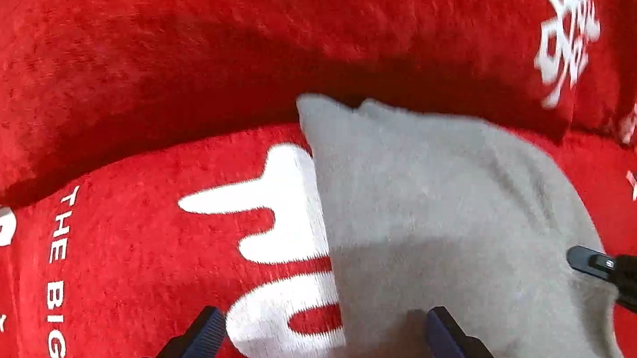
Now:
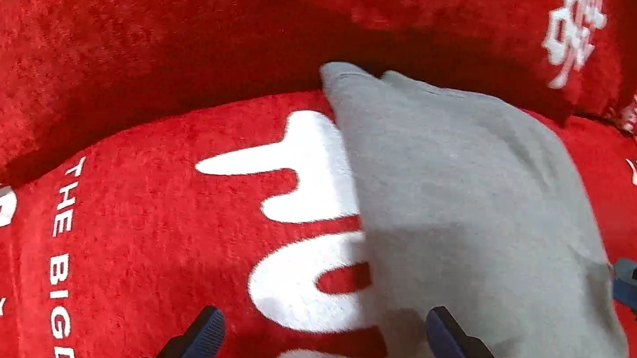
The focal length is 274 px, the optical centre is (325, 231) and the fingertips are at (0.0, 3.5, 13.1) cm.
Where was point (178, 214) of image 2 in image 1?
[162, 251]
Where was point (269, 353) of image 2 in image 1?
out of view
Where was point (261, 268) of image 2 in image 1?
[237, 307]
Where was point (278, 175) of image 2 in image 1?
[255, 214]
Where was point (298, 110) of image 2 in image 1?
[278, 144]
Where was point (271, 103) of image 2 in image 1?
[251, 137]
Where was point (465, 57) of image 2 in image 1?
[448, 80]
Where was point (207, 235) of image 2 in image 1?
[188, 273]
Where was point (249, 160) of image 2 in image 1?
[227, 199]
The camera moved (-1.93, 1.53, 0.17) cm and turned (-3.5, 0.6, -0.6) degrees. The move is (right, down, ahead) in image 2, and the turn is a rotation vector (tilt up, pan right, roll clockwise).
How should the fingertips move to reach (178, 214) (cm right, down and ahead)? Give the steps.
Match in image 1: (162, 251)
Lens distortion: too large to triangulate
Depth ≈ 18.1 cm
Right of the camera ≈ -10.8 cm
Down from the camera ≈ -1.2 cm
From the fingertips = (right, down, depth) - fingertips = (-10.8, -1.2, 18.1) - (0.0, 3.5, 13.1) = (-10.8, -4.7, 5.0) cm
Between the fingers? no
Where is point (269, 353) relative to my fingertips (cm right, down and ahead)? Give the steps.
Match in image 1: out of view, so can't triangulate
Depth ≈ 15.0 cm
Right of the camera ≈ -3.4 cm
Down from the camera ≈ 7.4 cm
From the fingertips = (right, down, depth) - fingertips = (-3.4, 7.4, 15.0) - (0.0, 3.5, 13.1) = (-3.4, 3.9, 1.9) cm
Between the fingers? no
